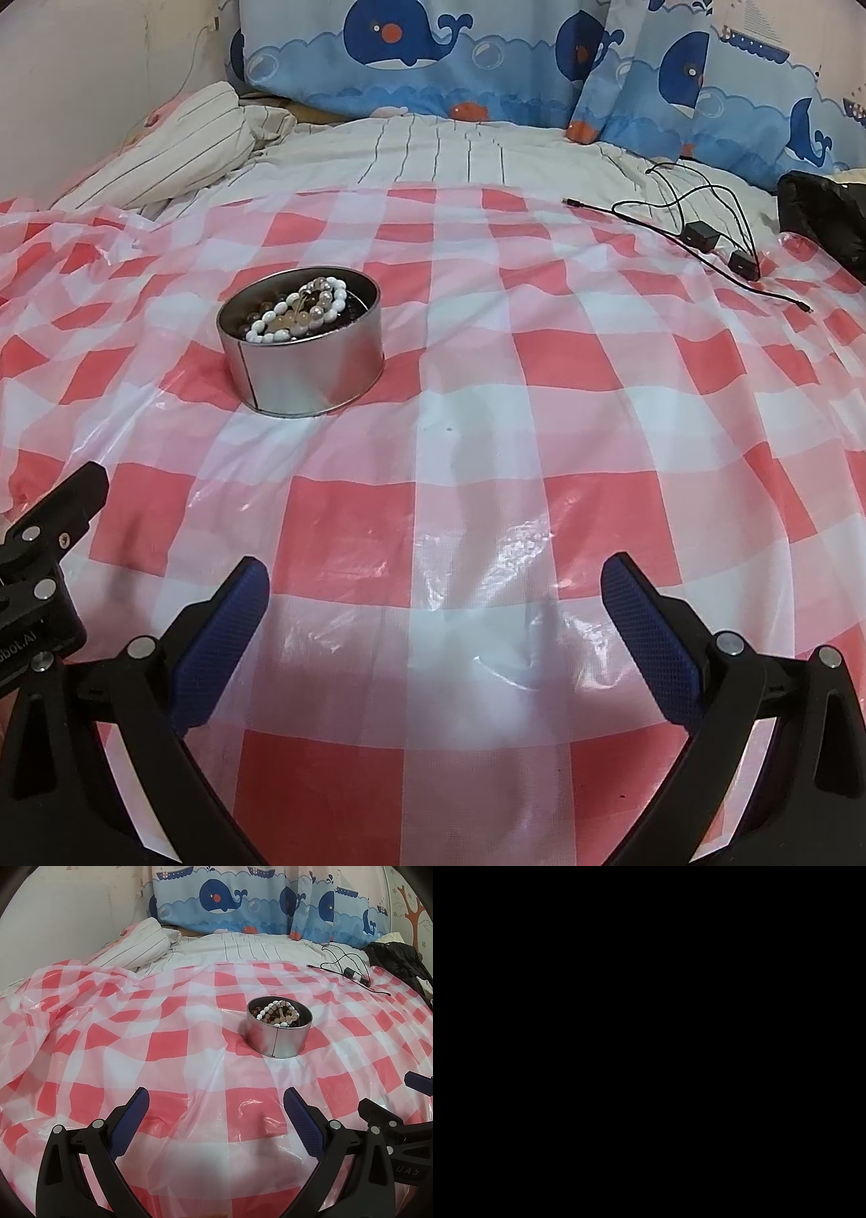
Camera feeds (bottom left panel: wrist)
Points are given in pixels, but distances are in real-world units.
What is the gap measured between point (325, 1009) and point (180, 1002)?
0.279 meters

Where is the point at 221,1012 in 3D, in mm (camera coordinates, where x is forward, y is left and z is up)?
(275, -11, 50)

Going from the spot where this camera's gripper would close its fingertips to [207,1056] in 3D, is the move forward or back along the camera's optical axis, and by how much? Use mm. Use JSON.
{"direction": "forward", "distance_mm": 65}

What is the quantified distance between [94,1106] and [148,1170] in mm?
102

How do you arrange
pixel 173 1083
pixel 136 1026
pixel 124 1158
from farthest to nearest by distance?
pixel 136 1026 → pixel 173 1083 → pixel 124 1158

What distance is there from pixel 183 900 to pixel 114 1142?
3.338 feet

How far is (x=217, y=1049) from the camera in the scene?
202 millimetres

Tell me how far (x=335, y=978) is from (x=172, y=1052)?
522 millimetres

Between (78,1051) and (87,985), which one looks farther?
(87,985)

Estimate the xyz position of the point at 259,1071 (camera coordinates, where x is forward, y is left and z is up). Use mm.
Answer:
(187, -50, -34)

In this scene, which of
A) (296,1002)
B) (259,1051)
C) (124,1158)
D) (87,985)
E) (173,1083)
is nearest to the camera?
(124,1158)

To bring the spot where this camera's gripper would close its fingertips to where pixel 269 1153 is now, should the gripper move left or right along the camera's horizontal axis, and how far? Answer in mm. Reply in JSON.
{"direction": "right", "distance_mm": 47}

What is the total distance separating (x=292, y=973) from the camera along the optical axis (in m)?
0.425

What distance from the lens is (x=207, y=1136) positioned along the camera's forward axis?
13.3cm

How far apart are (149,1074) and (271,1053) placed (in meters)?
0.156

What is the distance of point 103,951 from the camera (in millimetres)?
466

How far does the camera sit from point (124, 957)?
469mm

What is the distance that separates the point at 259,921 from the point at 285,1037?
0.962 m

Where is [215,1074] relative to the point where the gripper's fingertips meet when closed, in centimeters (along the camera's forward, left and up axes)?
(5.0, -0.1, -0.1)

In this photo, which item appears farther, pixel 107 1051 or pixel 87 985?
pixel 87 985

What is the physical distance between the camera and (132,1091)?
15.9 cm

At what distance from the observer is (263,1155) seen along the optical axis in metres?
0.115

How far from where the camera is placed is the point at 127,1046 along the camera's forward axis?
8.52 inches

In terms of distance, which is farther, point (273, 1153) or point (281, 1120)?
point (281, 1120)

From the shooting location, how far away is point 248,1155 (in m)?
0.118

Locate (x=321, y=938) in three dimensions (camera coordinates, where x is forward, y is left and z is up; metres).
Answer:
(0.647, -0.586, 0.569)

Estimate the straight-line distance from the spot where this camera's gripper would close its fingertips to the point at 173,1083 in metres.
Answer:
0.061
